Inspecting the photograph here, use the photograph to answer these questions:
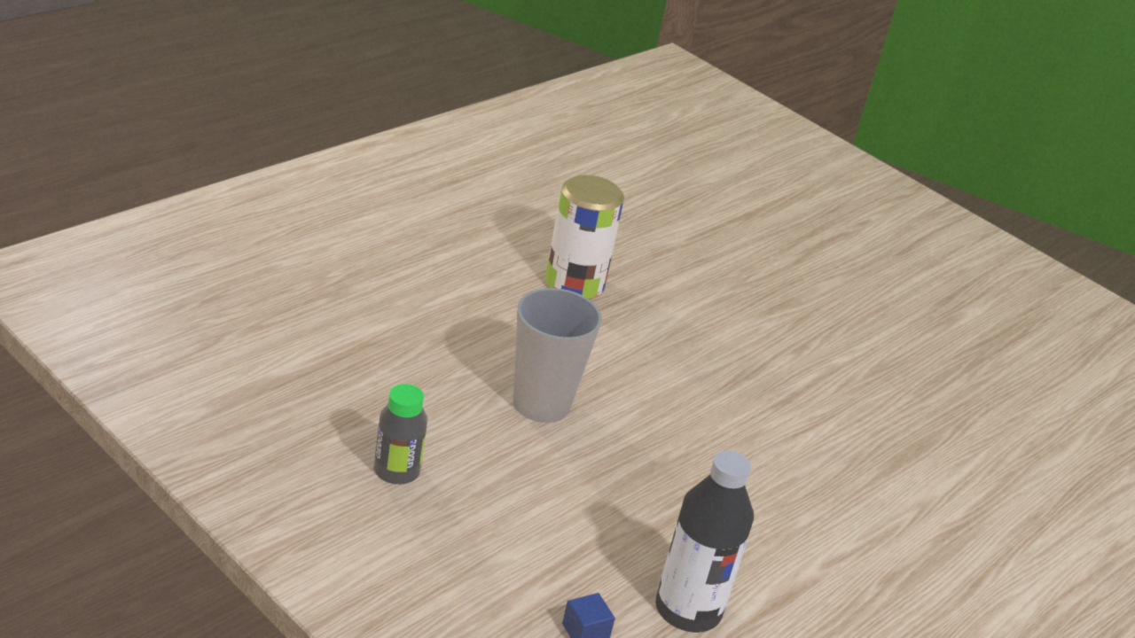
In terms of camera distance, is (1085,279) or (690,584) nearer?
(690,584)

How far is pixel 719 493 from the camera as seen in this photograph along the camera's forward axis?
1179 mm

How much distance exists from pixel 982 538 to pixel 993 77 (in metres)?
2.51

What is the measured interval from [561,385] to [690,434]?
0.14m

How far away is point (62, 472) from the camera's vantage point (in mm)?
2528

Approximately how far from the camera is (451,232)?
1678mm

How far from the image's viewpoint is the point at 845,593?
4.317ft

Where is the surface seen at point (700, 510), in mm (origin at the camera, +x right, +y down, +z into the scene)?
(105, 152, 1187)

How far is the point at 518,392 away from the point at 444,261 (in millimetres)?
254

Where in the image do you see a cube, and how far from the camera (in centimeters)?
[588,618], 120.3 centimeters

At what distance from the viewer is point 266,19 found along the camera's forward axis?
13.151ft

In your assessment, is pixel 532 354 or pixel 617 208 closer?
pixel 532 354

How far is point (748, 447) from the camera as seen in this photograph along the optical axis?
4.779ft

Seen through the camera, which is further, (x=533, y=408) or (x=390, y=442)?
(x=533, y=408)

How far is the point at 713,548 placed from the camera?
119.2cm

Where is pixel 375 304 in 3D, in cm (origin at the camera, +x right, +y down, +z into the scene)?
(-19.8, -1.5, 154.6)

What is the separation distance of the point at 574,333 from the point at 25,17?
2.84 meters

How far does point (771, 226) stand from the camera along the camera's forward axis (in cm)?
180.3
